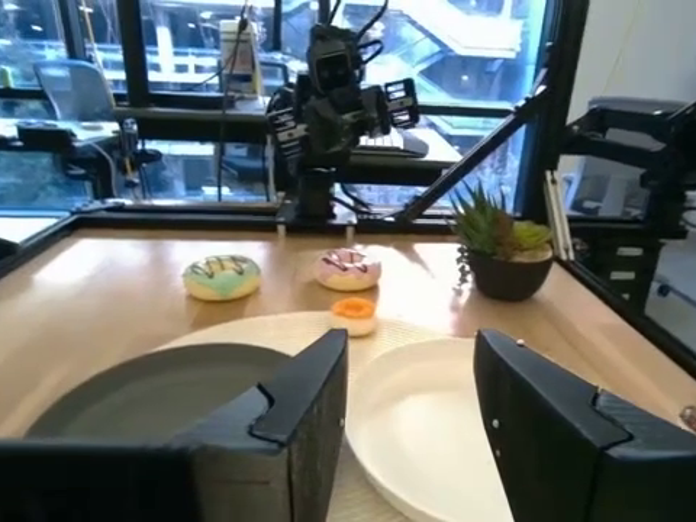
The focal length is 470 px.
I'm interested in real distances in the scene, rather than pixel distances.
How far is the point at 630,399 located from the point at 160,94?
42.41 inches

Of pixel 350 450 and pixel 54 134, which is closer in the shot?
pixel 350 450

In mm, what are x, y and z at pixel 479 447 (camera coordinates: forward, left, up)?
(320, -91, -130)

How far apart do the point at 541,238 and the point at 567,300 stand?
0.089 meters

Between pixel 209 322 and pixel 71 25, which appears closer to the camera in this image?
pixel 209 322

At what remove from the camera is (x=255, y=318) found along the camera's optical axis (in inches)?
19.25

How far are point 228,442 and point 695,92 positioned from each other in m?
4.021

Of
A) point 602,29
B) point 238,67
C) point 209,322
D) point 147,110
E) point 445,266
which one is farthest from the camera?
point 602,29

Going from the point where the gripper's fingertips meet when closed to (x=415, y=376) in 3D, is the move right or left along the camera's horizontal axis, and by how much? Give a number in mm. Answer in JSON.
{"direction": "right", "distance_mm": 42}

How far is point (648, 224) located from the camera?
796 millimetres

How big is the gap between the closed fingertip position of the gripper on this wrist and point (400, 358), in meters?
0.305

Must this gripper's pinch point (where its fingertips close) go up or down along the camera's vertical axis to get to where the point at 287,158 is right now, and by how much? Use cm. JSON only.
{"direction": "up", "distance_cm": 14.6}

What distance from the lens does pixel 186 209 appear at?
0.798 metres

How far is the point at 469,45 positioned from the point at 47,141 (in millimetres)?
2646

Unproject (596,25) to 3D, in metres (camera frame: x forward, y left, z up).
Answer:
(2.874, -1.571, 1.489)

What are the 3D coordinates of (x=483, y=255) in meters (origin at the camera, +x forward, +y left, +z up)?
(0.530, -0.155, 0.006)

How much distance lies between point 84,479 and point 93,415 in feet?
1.128

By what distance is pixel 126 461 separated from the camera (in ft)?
0.113

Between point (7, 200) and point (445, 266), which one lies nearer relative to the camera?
point (445, 266)

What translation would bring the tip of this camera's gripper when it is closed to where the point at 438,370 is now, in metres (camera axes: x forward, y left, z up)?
(0.294, -0.063, -0.075)

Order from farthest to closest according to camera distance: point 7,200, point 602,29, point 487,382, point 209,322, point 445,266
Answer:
point 7,200
point 602,29
point 445,266
point 209,322
point 487,382

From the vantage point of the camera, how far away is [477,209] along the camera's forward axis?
1.773 ft

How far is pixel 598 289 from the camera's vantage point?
584mm

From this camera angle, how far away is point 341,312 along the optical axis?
0.472m

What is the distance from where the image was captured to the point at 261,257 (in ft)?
2.164

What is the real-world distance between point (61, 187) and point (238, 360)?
3.729 metres

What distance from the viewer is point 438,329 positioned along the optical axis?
485 millimetres
